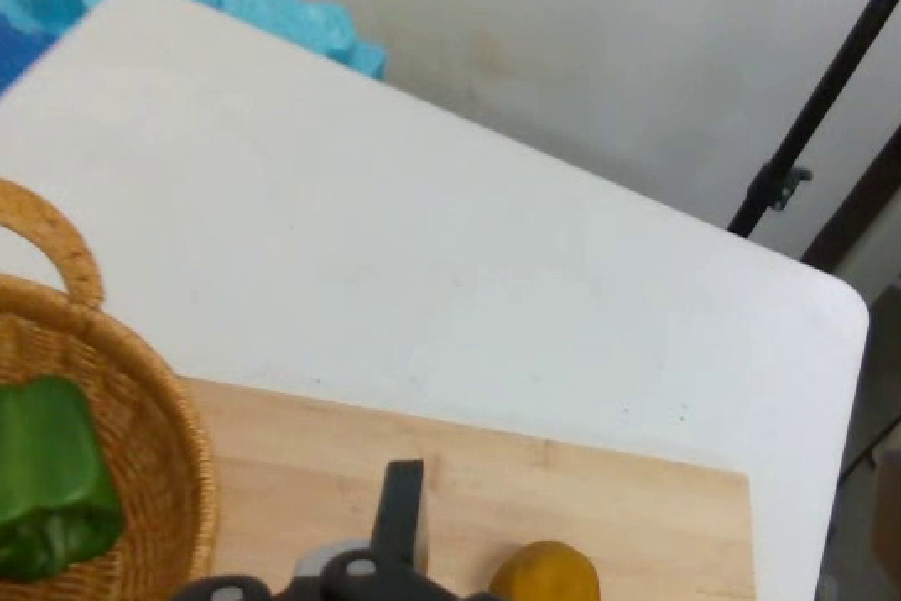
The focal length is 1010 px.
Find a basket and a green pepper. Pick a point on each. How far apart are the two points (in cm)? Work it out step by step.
Basket: at (131, 522), depth ≈ 50.7 cm
Green pepper: at (34, 479), depth ≈ 44.9 cm
Gap across the image ≈ 3.6 cm
Depth gap = 50.7 - 44.9 = 5.8 cm
Total distance = sqrt(gap across the image^2 + depth gap^2) = sqrt(3.6^2 + 5.8^2) = 6.8 cm
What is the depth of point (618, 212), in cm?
73.4
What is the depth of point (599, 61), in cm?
115.1
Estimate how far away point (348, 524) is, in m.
0.542
